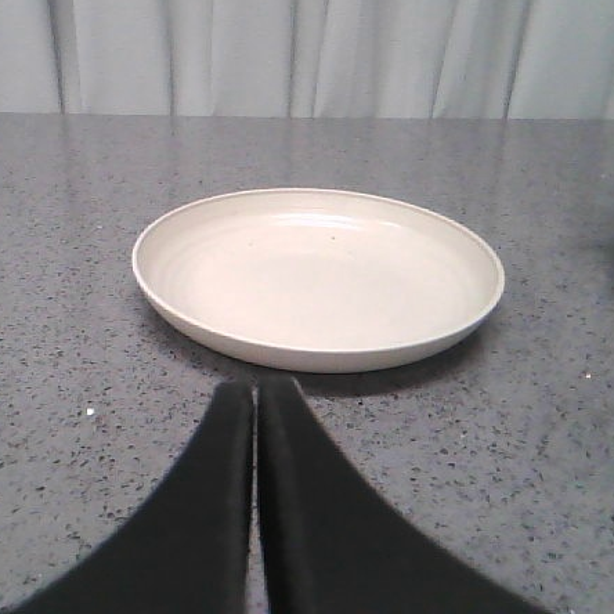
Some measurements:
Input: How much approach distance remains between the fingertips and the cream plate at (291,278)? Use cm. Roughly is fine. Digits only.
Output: 26
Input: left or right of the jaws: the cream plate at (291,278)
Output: right
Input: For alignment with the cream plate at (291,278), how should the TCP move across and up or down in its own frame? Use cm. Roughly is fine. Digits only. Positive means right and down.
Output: [3, 9]
